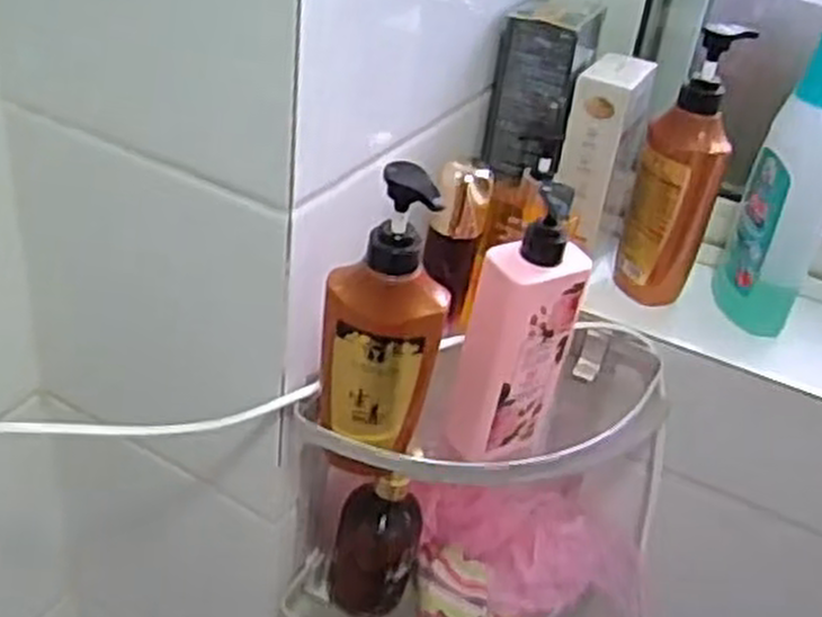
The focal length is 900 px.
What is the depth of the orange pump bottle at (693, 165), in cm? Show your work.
Endpoints: (727, 25), (641, 305)
Real size ≈ 25.4 cm
Size in pixels = √((727 − 641)² + (305 − 25)²) = 293 px
Distance = focal length × real size / size in pixels = 900 × 25.4 / 293 = 78.0 cm
